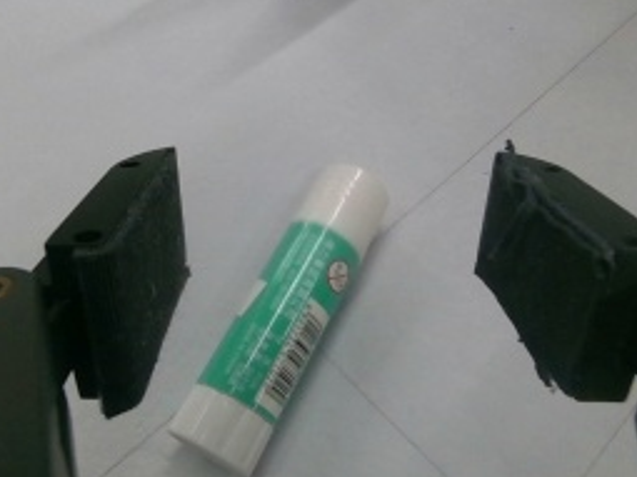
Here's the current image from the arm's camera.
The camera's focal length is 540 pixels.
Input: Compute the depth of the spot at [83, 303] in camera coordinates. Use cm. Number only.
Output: 7.4
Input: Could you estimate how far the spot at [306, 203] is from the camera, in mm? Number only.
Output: 172
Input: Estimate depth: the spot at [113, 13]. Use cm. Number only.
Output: 24.7
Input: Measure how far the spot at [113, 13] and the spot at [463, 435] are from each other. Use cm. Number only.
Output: 22.9
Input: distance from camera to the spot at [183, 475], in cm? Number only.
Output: 15.0
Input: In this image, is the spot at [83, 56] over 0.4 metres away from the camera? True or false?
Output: false
